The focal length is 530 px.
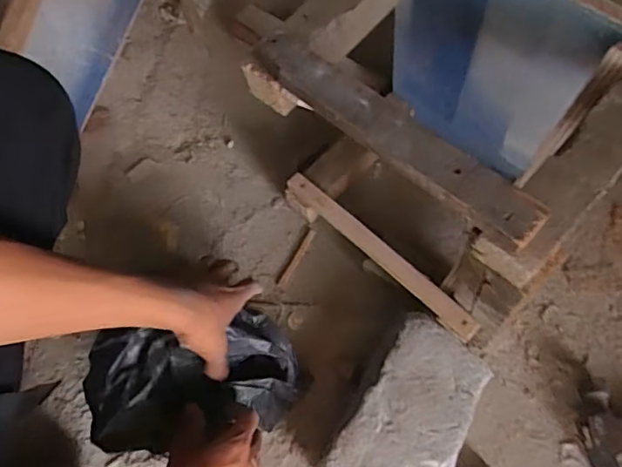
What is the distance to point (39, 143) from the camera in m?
0.37

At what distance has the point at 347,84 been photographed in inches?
14.92

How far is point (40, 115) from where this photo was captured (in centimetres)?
36.8

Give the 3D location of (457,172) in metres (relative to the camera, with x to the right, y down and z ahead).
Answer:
(0.095, -0.039, 0.344)

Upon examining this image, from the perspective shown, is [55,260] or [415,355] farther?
[415,355]

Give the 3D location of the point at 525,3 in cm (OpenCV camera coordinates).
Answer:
(18.0, -19.2, 44.5)

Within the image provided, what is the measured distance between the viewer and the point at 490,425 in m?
0.60

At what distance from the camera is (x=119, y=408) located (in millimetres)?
503

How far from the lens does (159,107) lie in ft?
2.50

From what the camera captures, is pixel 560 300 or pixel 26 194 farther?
pixel 560 300

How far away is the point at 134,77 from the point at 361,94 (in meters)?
0.52

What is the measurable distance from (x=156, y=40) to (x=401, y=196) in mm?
449

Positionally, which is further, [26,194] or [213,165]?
[213,165]

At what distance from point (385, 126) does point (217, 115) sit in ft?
1.46

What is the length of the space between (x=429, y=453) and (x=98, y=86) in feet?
2.13

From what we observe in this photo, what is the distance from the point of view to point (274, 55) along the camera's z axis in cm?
39.7

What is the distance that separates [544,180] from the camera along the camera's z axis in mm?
354

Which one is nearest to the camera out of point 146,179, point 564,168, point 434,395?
point 564,168

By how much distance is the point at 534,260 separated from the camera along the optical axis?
0.33 meters

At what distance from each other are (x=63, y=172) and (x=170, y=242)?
0.999 ft

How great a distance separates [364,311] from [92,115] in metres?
0.47

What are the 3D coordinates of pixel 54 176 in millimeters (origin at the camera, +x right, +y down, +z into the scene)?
(-185, -41, 384)

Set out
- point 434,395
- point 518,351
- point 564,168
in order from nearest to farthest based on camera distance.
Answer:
point 564,168 → point 434,395 → point 518,351
